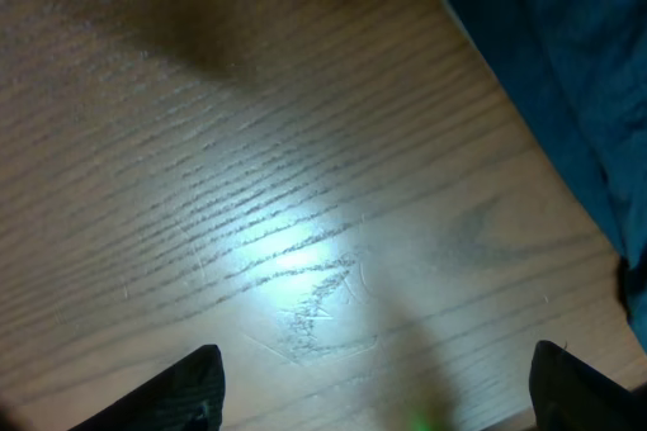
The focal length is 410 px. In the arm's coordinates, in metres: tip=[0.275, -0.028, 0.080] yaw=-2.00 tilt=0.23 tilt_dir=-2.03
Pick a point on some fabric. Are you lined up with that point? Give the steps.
Fabric: pixel (641, 80)
Where the gripper would land: (326, 217)
Offset right in the image ≈ 0.121 m
Offset up in the image ≈ 0.057 m
Image right, in the arm's axes = (cos(yaw), sin(yaw)) = (cos(-2.00), sin(-2.00)) = (-0.416, -0.909)
Image up, in the arm's axes = (-sin(yaw), cos(yaw)) = (0.909, -0.416)
Move = offset right * image right + offset up * image up = 0.121 * (-0.416, -0.909) + 0.057 * (0.909, -0.416) = (0.001, -0.134) m
Target = tip + move = (0.275, -0.028) + (0.001, -0.134) = (0.276, -0.162) m
Length of the move = sqrt(0.001^2 + (-0.134)^2) = 0.134 m
Lined up (within 0.02 m)? 0.134 >= 0.02, so no
